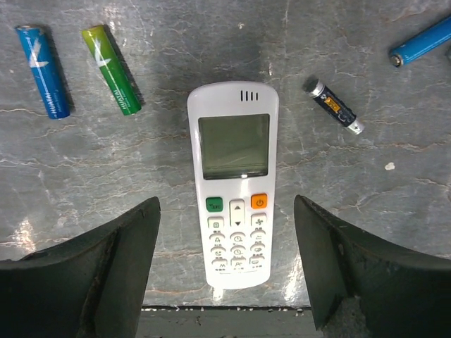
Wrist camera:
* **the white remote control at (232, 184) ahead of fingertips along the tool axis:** 0.013m.
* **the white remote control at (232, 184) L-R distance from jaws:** Right by 0.004m.
